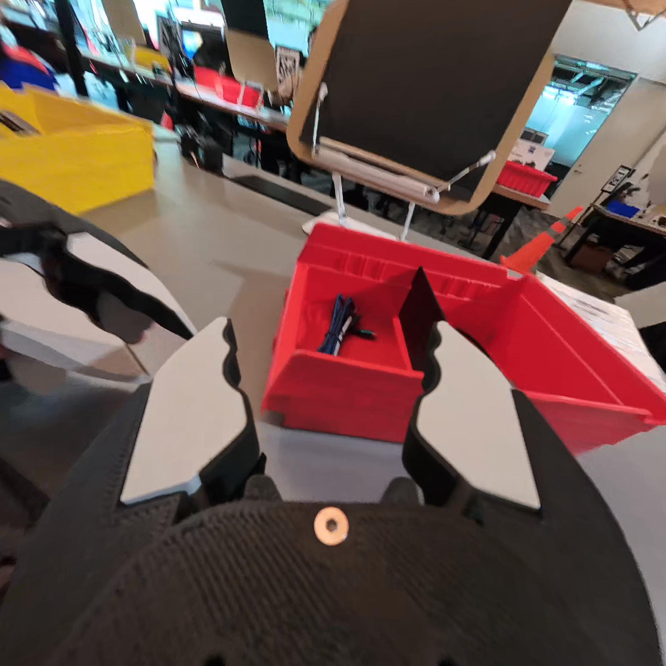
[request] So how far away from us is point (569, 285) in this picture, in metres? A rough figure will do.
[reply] approximately 3.02 m
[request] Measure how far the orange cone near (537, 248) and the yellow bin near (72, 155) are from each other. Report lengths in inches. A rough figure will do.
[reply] approximately 127 in
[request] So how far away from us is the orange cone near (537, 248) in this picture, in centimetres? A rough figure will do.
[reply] approximately 261 cm
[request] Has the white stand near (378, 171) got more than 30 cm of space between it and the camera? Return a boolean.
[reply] true
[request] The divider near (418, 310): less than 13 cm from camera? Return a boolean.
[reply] false
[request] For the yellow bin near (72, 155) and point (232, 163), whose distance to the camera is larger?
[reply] point (232, 163)
